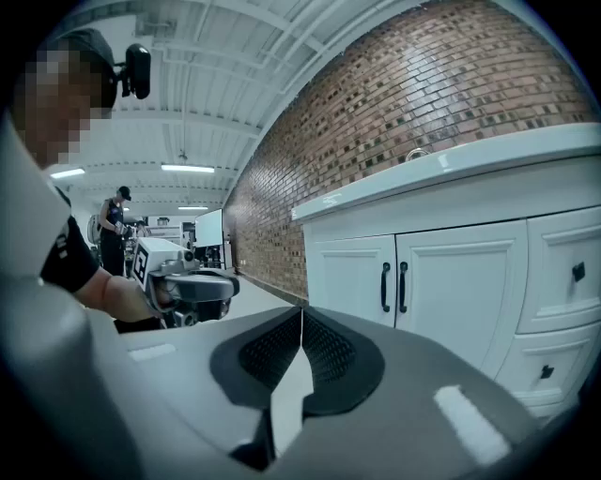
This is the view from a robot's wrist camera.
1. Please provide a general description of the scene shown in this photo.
The photo shows a wide-angle, fisheye view of a large indoor space with a white ceiling, strip lights and a patterned brick wall. A white cabinet with dark hardware stands on the right, while a person wearing a dark cap is close to the camera on the left, beside a hand-held device. Another person in dark clothing stands in the background.
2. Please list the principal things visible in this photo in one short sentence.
The photo shows a gripper, a white cabinet, a brick wall, ceiling lights, two people and a hand-held device.
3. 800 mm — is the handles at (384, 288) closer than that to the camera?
yes
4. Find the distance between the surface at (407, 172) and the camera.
232 mm
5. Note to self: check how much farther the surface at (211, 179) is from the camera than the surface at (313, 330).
3486 mm
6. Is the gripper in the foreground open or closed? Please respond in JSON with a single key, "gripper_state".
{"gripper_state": "closed"}
